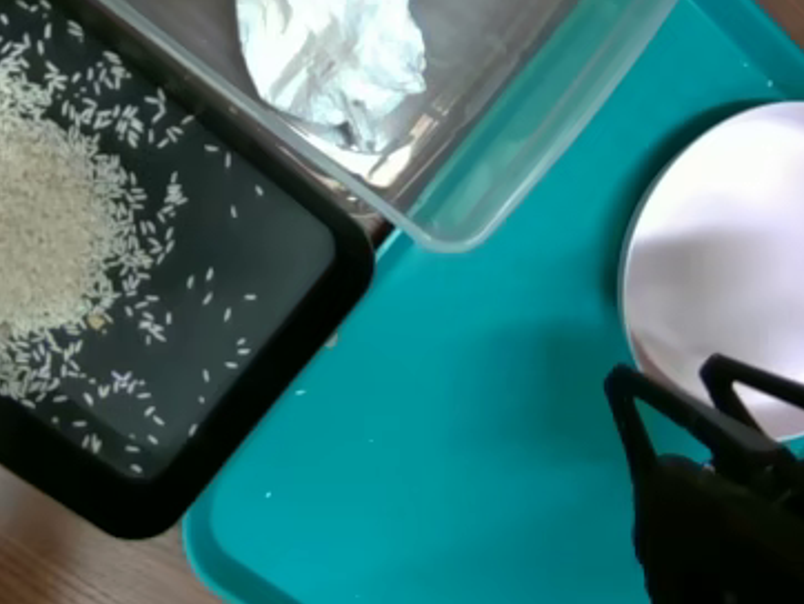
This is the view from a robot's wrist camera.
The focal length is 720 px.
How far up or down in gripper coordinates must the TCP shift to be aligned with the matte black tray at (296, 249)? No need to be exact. down 0.10 m
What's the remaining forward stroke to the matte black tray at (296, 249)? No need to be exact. 0.25 m
